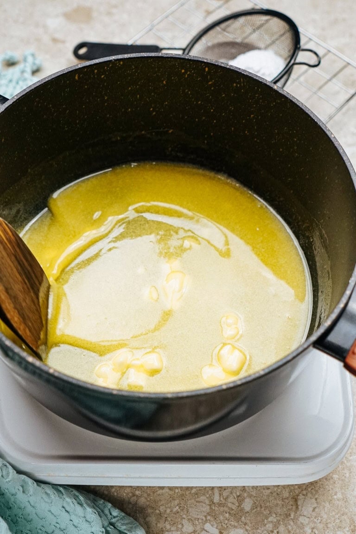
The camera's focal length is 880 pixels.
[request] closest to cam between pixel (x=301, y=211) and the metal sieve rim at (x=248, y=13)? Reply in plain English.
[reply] For pixel (x=301, y=211) versus the metal sieve rim at (x=248, y=13), closer to the camera is pixel (x=301, y=211).
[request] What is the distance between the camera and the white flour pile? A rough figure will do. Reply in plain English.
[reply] The white flour pile sits 35 inches from the camera.
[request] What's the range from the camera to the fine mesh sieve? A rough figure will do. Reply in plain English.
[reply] The camera sees the fine mesh sieve at a depth of 37 inches.
